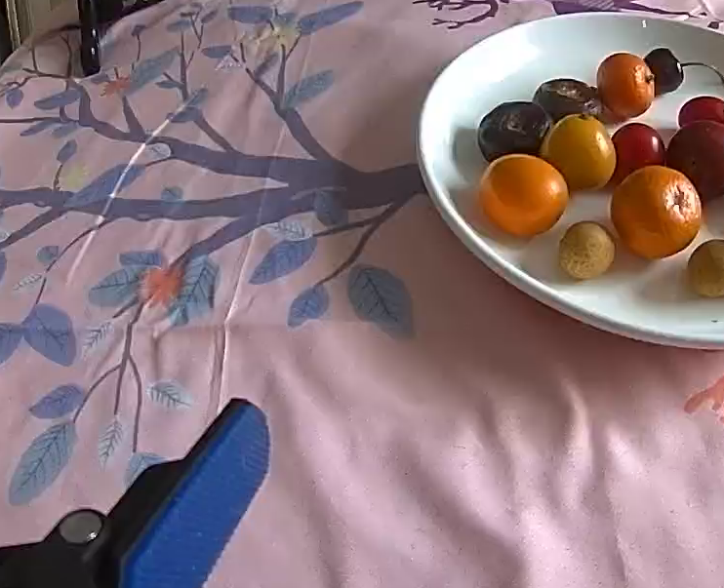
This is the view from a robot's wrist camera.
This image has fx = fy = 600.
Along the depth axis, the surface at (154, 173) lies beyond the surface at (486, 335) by 0.102 meters.
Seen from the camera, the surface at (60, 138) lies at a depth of 0.396 meters.
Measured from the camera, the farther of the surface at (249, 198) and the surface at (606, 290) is the surface at (249, 198).
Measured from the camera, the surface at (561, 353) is 0.234 meters away.
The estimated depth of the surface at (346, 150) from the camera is 0.327 meters.
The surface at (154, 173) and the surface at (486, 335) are 0.224 meters apart.
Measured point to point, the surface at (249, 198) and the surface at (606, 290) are 0.188 meters apart.
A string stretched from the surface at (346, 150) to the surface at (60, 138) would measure 0.232 meters.
